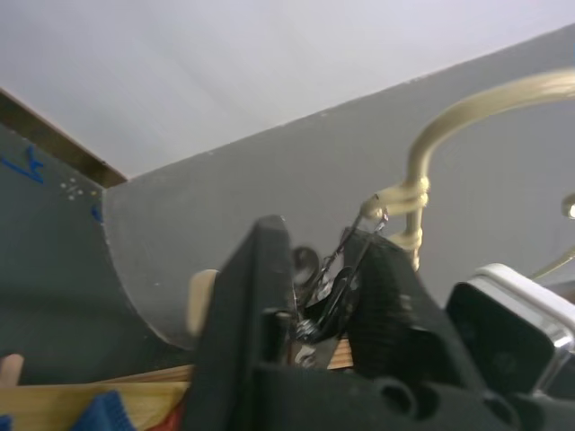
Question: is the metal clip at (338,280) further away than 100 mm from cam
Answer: nope

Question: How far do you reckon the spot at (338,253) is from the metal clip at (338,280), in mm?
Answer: 13 mm

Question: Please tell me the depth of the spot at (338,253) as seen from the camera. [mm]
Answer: 96 mm

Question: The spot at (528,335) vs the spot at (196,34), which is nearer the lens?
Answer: the spot at (528,335)

